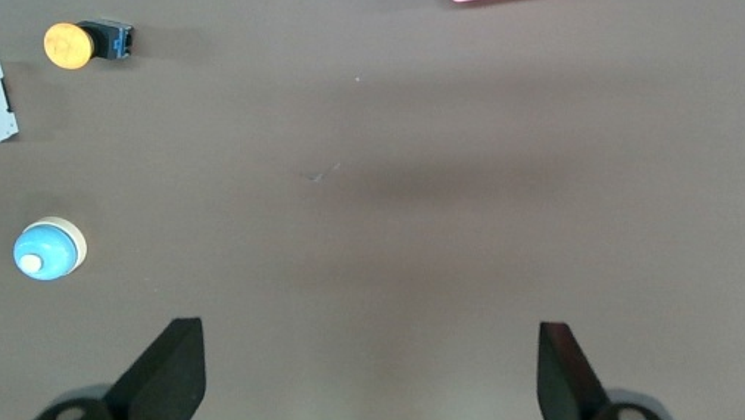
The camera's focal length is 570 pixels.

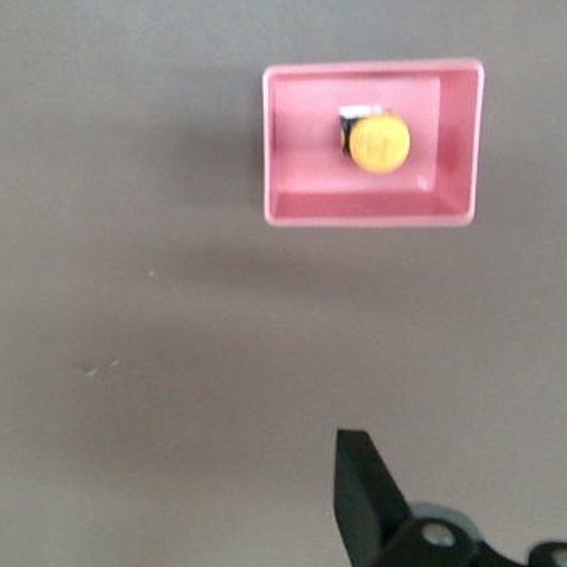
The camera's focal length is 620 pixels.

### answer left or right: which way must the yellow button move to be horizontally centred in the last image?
left

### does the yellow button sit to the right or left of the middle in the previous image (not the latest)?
left

